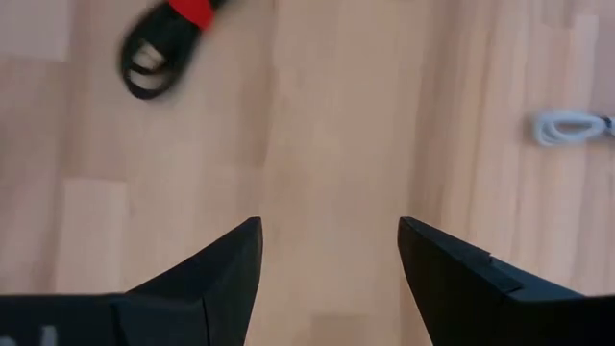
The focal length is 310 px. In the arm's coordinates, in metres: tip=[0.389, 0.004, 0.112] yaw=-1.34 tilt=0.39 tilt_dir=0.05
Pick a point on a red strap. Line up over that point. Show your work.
Red strap: pixel (202, 13)
Where the gripper would land: (309, 204)
Offset right in the image ≈ -0.073 m
Offset up in the image ≈ 0.124 m
Image right, in the arm's axes = (cos(yaw), sin(yaw)) = (cos(-1.34), sin(-1.34)) = (0.229, -0.973)
Image up, in the arm's axes = (-sin(yaw), cos(yaw)) = (0.973, 0.229)
Move = offset right × image right + offset up × image up = -0.073 × (0.229, -0.973) + 0.124 × (0.973, 0.229) = (0.104, 0.099) m
New position = tip + move = (0.389, 0.004) + (0.104, 0.099) = (0.493, 0.103) m
Length of the move = √(0.104² + 0.099²) = 0.144 m
Lined up before moving (within 0.02 m)? 0.144 ≥ 0.02, so no
